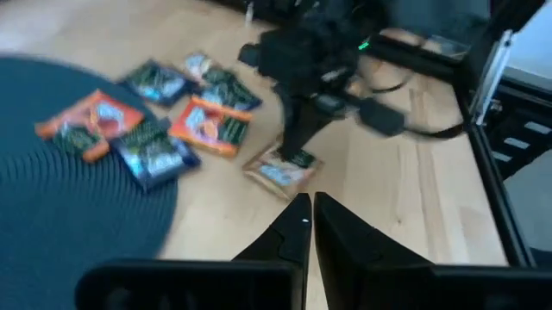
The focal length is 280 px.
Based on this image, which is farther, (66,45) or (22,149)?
(66,45)

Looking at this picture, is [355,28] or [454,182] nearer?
[355,28]

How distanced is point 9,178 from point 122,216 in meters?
0.100

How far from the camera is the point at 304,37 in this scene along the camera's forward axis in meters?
0.228

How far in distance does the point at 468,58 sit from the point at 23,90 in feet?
2.168

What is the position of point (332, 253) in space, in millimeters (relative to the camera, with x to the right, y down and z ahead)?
(14, 24, 70)

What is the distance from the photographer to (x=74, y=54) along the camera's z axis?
353 millimetres

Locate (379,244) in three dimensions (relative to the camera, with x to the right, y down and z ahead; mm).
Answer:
(24, 20, 65)

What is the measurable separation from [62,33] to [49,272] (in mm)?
332

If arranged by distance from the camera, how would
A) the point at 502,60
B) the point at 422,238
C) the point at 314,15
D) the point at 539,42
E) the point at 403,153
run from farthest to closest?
the point at 539,42
the point at 502,60
the point at 403,153
the point at 422,238
the point at 314,15

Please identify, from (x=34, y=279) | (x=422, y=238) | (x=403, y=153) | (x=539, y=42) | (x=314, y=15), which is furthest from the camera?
(x=539, y=42)

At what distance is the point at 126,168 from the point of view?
0.863 feet

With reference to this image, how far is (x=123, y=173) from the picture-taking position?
26.1 centimetres

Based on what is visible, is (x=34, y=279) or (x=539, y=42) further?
(x=539, y=42)

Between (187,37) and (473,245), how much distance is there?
0.473 m

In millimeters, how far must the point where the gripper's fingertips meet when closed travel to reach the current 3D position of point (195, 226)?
166

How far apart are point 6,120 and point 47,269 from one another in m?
0.167

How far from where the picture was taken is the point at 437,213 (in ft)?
1.043

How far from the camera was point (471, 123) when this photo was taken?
0.451 m

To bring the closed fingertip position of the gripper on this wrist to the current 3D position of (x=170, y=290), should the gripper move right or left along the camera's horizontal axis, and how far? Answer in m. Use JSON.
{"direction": "left", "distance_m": 0.024}

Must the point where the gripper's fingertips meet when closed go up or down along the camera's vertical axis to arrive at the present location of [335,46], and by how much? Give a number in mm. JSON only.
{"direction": "up", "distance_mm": 111}

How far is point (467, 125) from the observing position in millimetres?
451

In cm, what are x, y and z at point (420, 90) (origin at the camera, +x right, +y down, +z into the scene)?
(25.2, -11.9, 49.3)

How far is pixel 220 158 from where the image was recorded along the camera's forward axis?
299 mm

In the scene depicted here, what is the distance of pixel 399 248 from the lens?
63mm

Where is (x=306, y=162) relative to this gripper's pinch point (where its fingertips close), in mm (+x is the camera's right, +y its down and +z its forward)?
(22, -14, 213)

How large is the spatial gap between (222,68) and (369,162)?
0.788 ft
